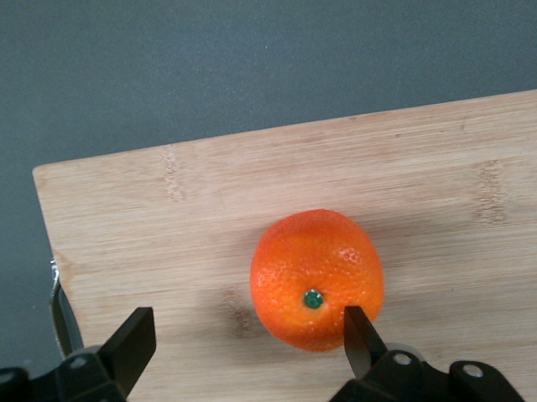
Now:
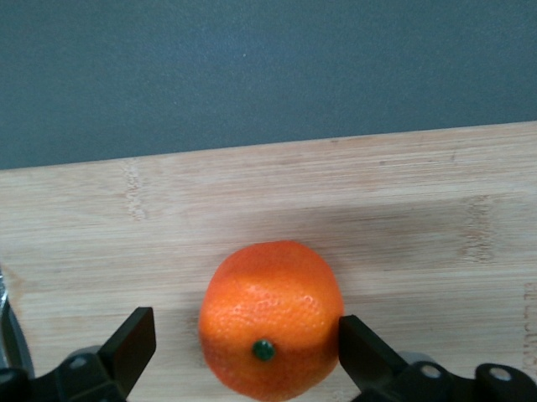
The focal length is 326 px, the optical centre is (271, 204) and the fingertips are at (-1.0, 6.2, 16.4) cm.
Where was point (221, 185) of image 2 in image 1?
[252, 164]
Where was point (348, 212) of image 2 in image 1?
[369, 182]
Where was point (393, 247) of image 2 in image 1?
[412, 213]
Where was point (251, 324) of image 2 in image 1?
[301, 275]
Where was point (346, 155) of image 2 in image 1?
[364, 130]
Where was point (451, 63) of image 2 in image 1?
[456, 42]
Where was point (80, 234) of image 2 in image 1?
[124, 217]
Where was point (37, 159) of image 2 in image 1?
[83, 152]
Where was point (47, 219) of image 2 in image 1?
[94, 204]
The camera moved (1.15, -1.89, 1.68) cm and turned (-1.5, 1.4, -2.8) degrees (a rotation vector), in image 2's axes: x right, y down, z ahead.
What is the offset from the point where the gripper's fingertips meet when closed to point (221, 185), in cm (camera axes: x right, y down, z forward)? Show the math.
In image 1: (252, 164)
Lens distortion: small
Corrected for the turn = (252, 164) rotated by (1.5, -1.4, 2.8) degrees = (246, 154)
Disparity in y = 154 - 185 = -31 px
Pixels from centre = 154 - 204 = -50 px
Depth = (focal length * move down - pixels from centre * move ahead) / disparity = (326 * (-1.89) - (-50) * 1.68) / (-31) = (-616.14 - (-84)) / (-31) = -532.14 / (-31) = 17.2 cm
Right of the camera = (x - centre x) * depth / focal length = (221 - 271) * 17.2 / 326 = -2.6 cm
Down from the camera = (y - centre y) * depth / focal length = (185 - 204) * 17.2 / 326 = -1.0 cm
From the fingertips = (right, down, depth) - fingertips = (-2.6, -1.0, 17.2) - (-1.0, 6.2, 16.4) = (-1.6, -7.2, 0.8) cm
Is that point where the fingertips would close? no
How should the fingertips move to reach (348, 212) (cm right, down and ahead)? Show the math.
In image 1: (369, 182)
Lens distortion: small
Corrected for the turn = (369, 182) rotated by (1.5, -1.4, 2.8) degrees = (362, 178)
Disparity in y = 178 - 212 = -34 px
Pixels from centre = 178 - 204 = -26 px
Depth = (focal length * move down - pixels from centre * move ahead) / disparity = (326 * (-1.89) - (-26) * 1.68) / (-34) = (-616.14 - (-43.68)) / (-34) = -572.46 / (-34) = 16.8 cm
Right of the camera = (x - centre x) * depth / focal length = (348 - 271) * 16.8 / 326 = 4.0 cm
Down from the camera = (y - centre y) * depth / focal length = (212 - 204) * 16.8 / 326 = 0.4 cm
From the fingertips = (right, down, depth) - fingertips = (4.0, 0.4, 16.8) - (-1.0, 6.2, 16.4) = (5.0, -5.8, 0.4) cm
Is that point where the fingertips would close? no
